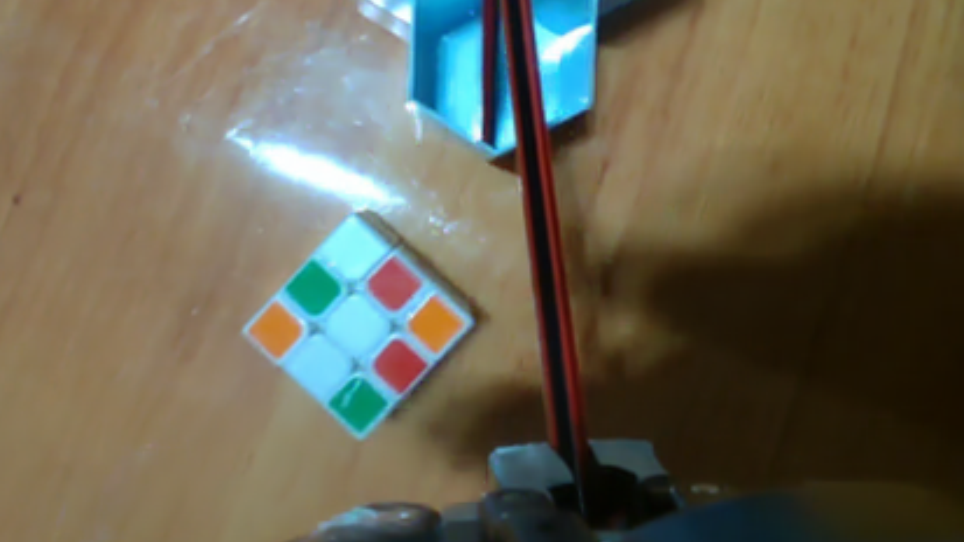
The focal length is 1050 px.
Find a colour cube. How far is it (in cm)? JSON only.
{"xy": [360, 325], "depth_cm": 34.9}
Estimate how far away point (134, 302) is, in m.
0.41
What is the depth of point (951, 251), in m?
0.39
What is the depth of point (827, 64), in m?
0.39
